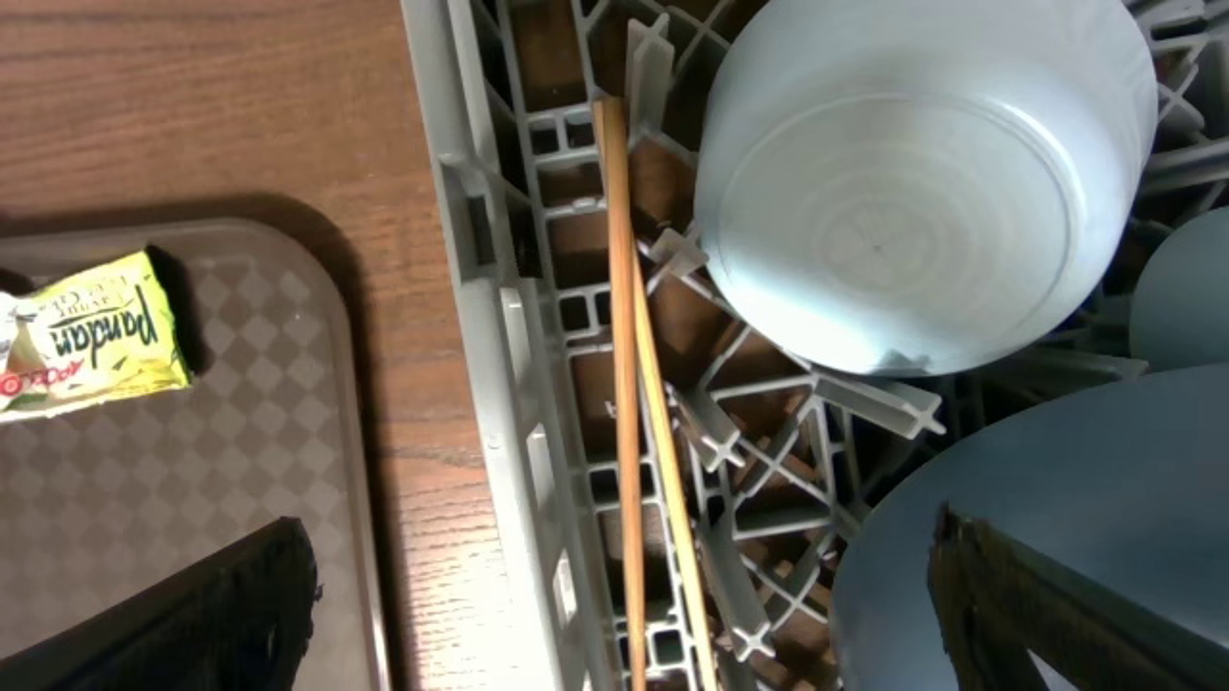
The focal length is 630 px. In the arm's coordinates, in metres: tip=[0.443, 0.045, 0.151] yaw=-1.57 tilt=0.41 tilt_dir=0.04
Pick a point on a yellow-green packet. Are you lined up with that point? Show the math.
Yellow-green packet: at (91, 354)
Where the gripper would land: (616, 432)
Offset right in the image ≈ -0.210 m
Offset up in the image ≈ 0.027 m
Image right, in the arm's axes = (cos(yaw), sin(yaw)) = (cos(-1.57), sin(-1.57)) = (0.001, -1.000)
Image up, in the arm's axes = (-sin(yaw), cos(yaw)) = (1.000, 0.001)
Move = offset right × image right + offset up × image up = -0.210 × (0.001, -1.000) + 0.027 × (1.000, 0.001) = (0.027, 0.210) m
Goal = tip + move = (0.443, 0.045) + (0.027, 0.210) = (0.470, 0.255) m
Length of the move = √(0.027² + 0.210²) = 0.212 m
Lined up (within 0.02 m)? 0.212 ≥ 0.02, so no
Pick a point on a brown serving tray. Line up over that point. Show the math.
Brown serving tray: at (143, 478)
Where the gripper would land: (616, 432)
Offset right in the image ≈ -0.199 m
Offset up in the image ≈ -0.025 m
Image right, in the arm's axes = (cos(yaw), sin(yaw)) = (cos(-1.57), sin(-1.57)) = (0.001, -1.000)
Image up, in the arm's axes = (-sin(yaw), cos(yaw)) = (1.000, 0.001)
Move = offset right × image right + offset up × image up = -0.199 × (0.001, -1.000) + (-0.025) × (1.000, 0.001) = (-0.025, 0.199) m
Goal = tip + move = (0.443, 0.045) + (-0.025, 0.199) = (0.418, 0.244) m
Length of the move = √((-0.025)² + 0.199²) = 0.201 m
Lined up already (within 0.02 m)? 0.201 ≥ 0.02, so no
